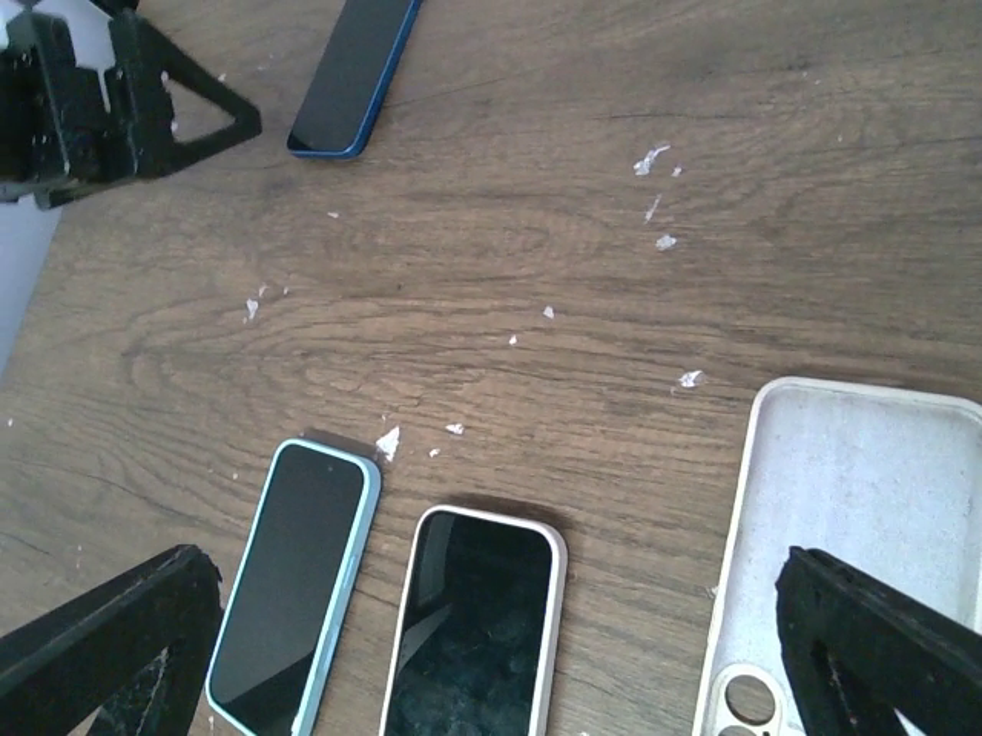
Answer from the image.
Q1. camera view, up or down, to get the fingers pointed at the blue-cased phone at pixel (342, 103)
A1. It has to go up to point at the blue-cased phone at pixel (342, 103).

Q2. Would the gripper still be short of the blue-cased phone at pixel (342, 103) after advancing 200 mm in the direction it points? True or false?
A2. true

Q3. So is the blue-cased phone at pixel (342, 103) left of the fingers, or right of them?
A3. It's left for the blue-cased phone at pixel (342, 103).

